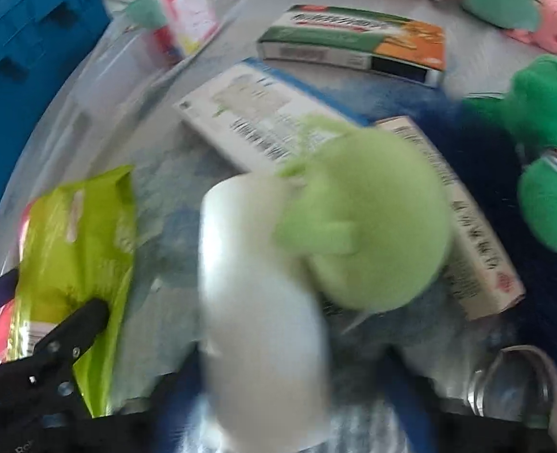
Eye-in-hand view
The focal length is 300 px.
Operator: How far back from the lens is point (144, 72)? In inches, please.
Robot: 8.6 inches.
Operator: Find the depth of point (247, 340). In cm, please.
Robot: 8.7 centimetres.
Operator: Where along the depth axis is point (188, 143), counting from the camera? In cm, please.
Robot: 18.8 centimetres.
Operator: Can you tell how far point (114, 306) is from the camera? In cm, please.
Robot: 13.3 centimetres.
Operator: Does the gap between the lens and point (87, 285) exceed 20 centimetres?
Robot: No.
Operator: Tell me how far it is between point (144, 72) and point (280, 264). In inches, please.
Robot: 9.0 inches.
